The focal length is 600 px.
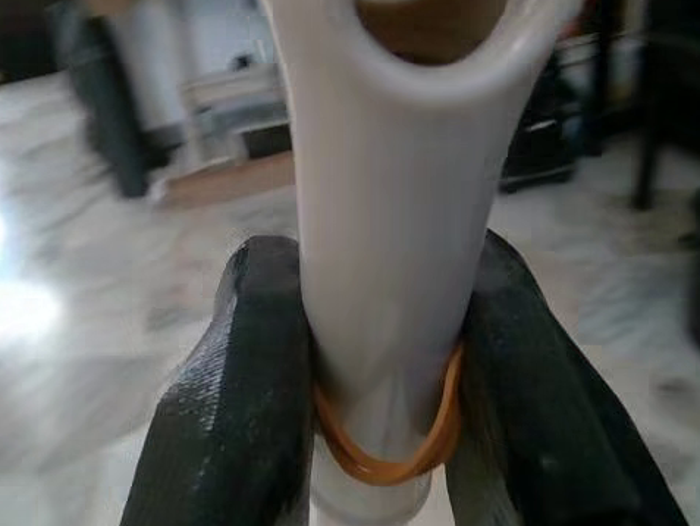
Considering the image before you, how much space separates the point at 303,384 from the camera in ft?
0.217

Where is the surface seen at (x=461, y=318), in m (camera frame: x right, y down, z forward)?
(0.013, 0.006, 0.073)

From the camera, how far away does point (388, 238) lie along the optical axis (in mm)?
61

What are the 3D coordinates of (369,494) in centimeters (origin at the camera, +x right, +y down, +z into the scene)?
(0.3, 3.6, 9.5)

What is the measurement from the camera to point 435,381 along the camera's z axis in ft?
0.250

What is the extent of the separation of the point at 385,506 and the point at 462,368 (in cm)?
3.8

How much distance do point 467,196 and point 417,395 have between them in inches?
1.10

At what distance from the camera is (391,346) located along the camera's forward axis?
0.070 metres

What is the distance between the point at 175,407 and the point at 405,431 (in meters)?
0.031

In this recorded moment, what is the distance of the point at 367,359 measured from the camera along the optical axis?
7.2cm

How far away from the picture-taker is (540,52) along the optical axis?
0.213 feet

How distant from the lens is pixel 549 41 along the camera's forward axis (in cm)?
6.6

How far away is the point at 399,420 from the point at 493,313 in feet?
0.060

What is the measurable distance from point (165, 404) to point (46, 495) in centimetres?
119.9

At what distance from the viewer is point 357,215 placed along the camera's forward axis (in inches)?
2.38

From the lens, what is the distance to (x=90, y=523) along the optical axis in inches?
40.33

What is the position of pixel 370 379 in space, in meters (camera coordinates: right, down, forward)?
(0.002, 0.014, 0.074)
